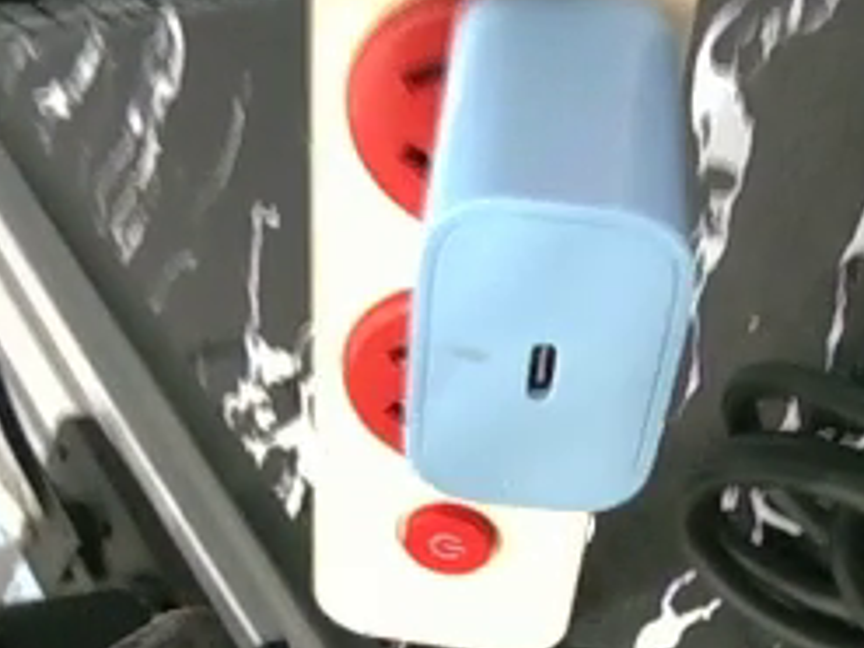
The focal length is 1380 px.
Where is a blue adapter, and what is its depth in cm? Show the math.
Pixel: (557, 253)
Edges: (426, 235), (691, 259)
Apparent size = √((691 − 426)² + (259 − 235)²) = 266 px
Real size ≈ 2.5 cm
Depth = focal length × real size ÷ apparent size = 1380 × 2.5 ÷ 266 = 13.0 cm
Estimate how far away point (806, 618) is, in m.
0.277
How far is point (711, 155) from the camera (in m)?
0.292
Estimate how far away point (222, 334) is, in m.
0.429
